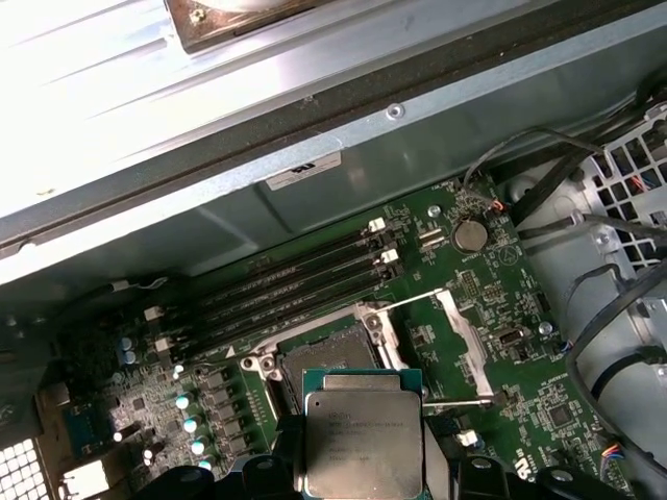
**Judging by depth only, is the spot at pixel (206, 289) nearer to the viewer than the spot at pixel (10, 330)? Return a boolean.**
false

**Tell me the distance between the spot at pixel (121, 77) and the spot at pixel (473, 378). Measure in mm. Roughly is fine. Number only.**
323

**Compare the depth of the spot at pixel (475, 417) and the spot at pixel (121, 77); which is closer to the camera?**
spot at pixel (475, 417)

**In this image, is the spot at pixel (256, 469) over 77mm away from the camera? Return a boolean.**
true

